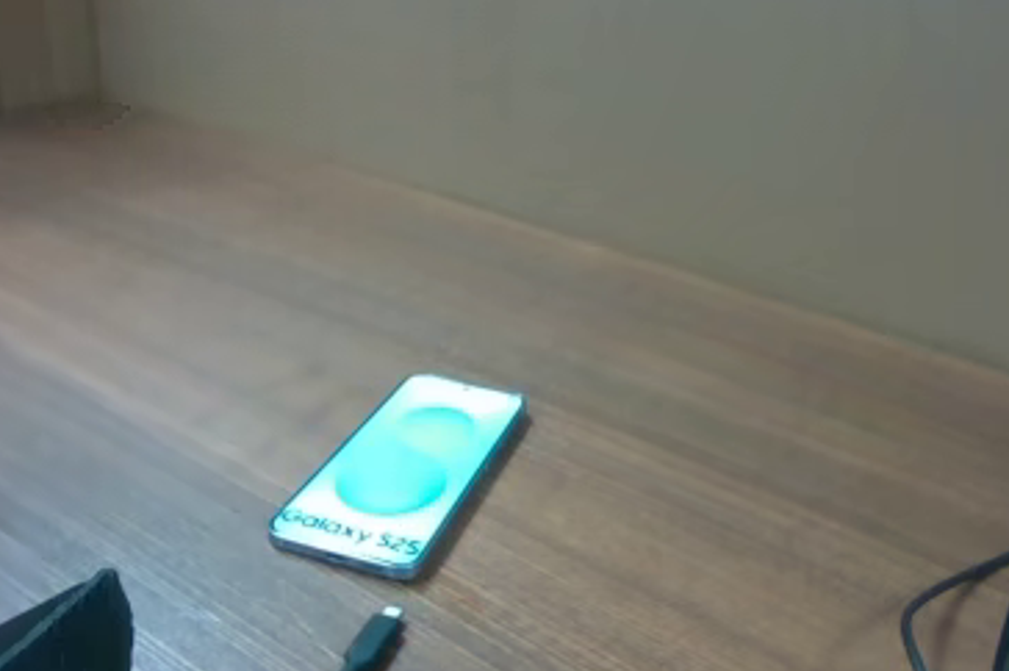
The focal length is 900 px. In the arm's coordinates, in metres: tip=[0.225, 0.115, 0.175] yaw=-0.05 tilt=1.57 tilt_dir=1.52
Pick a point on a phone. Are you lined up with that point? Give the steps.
Phone: pixel (367, 519)
Going straight down, the gripper lands: below the image
Error right in the image ≈ -0.067 m
Error up in the image ≈ 0.234 m
Image right, in the arm's axes = (cos(yaw), sin(yaw)) = (cos(-0.05), sin(-0.05)) = (0.999, -0.050)
Image up, in the arm's axes = (-sin(yaw), cos(yaw)) = (0.050, 0.999)
Move = error right × image right + error up × image up = -0.067 × (0.999, -0.050) + 0.234 × (0.050, 0.999) = (-0.055, 0.237) m
New position = tip + move = (0.225, 0.115) + (-0.055, 0.237) = (0.170, 0.352) m
Distance to move = √((-0.055)² + 0.237²) = 0.243 m
Lined up (within 0.02 m)? 0.243 ≥ 0.02, so no
